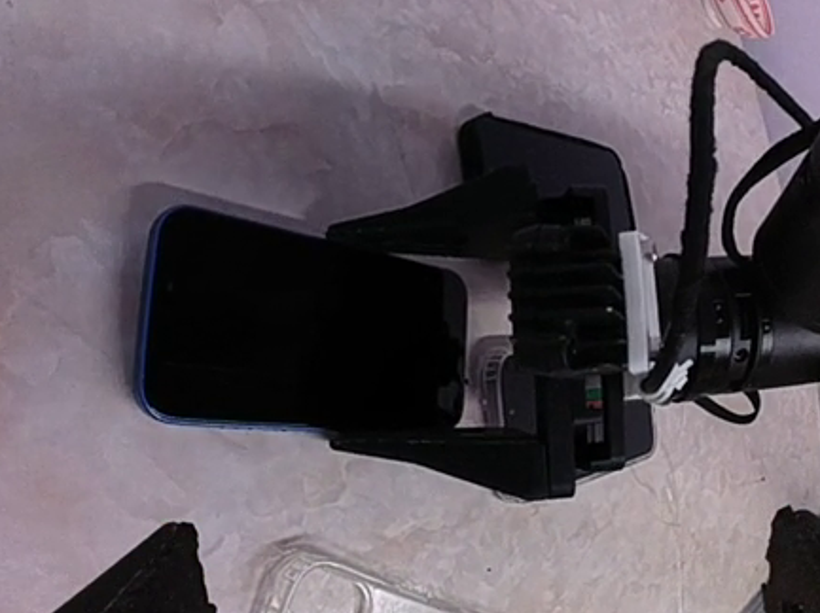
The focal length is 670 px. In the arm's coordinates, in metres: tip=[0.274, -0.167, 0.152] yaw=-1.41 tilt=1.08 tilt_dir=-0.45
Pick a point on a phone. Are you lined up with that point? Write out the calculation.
Phone: at (271, 326)
Spot straight below the gripper: (154, 503)
Error right in the image ~ 0.036 m
Error up in the image ~ 0.064 m
Image right, in the arm's axes = (cos(yaw), sin(yaw)) = (cos(-1.41), sin(-1.41)) = (0.160, -0.987)
Image up, in the arm's axes = (-sin(yaw), cos(yaw)) = (0.987, 0.160)
Move = error right * image right + error up * image up = 0.036 * (0.160, -0.987) + 0.064 * (0.987, 0.160) = (0.069, -0.025) m
Goal = tip + move = (0.274, -0.167) + (0.069, -0.025) = (0.343, -0.192) m
Length of the move = sqrt(0.069**2 + (-0.025)**2) = 0.073 m
Lined up (within 0.02 m)? 0.073 >= 0.02, so no
